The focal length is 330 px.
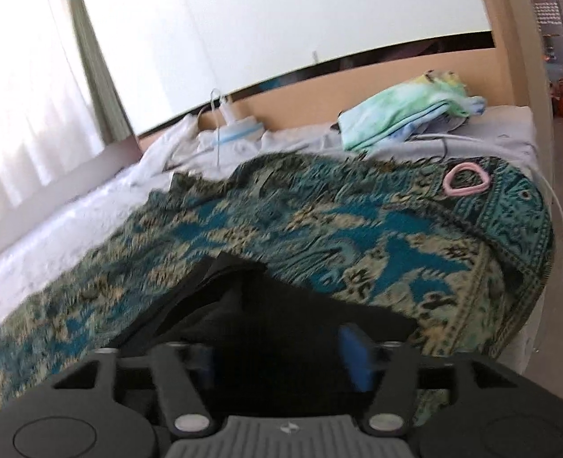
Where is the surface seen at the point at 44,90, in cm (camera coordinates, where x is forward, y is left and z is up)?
(126.0, 118.7, 70.7)

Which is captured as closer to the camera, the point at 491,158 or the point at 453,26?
the point at 491,158

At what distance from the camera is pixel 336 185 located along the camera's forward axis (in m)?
0.36

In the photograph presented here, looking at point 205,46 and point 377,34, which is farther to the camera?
point 205,46

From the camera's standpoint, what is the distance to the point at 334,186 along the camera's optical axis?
0.36m

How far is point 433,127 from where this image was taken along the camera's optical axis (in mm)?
399

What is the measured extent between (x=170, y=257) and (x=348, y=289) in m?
0.23

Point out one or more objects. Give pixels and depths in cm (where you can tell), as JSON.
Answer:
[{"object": "black pant leg", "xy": [295, 310]}, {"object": "pink ring", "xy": [466, 178]}, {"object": "bedspread", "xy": [339, 239], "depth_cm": 26.2}]

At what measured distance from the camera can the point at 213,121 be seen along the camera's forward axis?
0.98 m

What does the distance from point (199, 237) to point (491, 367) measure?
0.35 meters

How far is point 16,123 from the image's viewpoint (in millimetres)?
1188

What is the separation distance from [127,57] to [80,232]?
86.5 centimetres

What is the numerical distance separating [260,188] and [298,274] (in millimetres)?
197

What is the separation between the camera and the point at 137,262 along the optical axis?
0.39 meters

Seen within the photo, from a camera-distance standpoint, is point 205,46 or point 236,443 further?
point 205,46

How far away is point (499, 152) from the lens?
11.53 inches

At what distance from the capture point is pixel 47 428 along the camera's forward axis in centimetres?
4.4

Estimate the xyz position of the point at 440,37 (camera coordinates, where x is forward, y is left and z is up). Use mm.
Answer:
(485, -284, 352)
